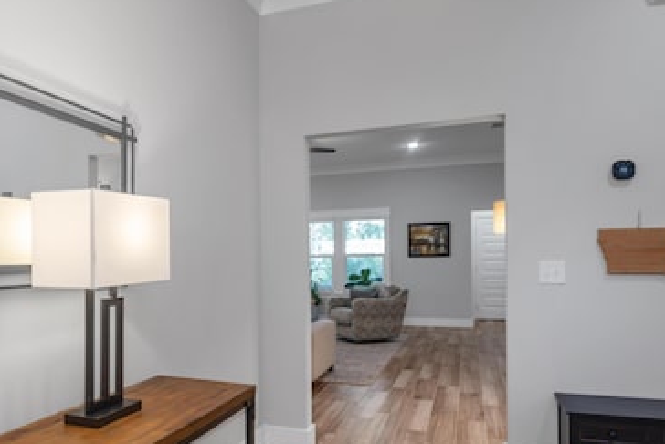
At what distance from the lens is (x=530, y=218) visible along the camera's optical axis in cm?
321

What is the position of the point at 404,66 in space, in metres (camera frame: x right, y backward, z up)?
(0.40, -3.44, 0.92)

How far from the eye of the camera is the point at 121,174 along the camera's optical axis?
6.72ft

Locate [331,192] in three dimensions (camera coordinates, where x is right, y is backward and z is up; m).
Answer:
(-0.08, -10.11, 0.51)

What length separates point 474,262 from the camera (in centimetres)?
977

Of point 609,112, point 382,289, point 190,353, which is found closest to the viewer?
point 190,353

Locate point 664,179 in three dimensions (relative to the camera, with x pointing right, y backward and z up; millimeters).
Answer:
(1652, -3108, 199)

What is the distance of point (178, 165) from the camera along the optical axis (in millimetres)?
2528

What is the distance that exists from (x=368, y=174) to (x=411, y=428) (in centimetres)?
646

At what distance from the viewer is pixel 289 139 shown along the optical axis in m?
3.58

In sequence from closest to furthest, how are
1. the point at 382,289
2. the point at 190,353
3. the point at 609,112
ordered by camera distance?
the point at 190,353, the point at 609,112, the point at 382,289

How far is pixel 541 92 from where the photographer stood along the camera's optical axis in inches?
128

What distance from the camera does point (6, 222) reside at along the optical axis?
4.77ft

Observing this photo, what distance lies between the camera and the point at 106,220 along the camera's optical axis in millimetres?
1431

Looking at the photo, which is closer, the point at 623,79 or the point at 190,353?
the point at 190,353

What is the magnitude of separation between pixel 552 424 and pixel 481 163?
22.6ft

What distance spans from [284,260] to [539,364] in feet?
5.19

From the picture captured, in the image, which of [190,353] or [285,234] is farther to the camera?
[285,234]

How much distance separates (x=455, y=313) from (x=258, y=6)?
7105 millimetres

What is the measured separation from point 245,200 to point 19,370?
1.97 m

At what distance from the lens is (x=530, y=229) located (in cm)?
321

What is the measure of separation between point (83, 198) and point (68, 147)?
0.47m
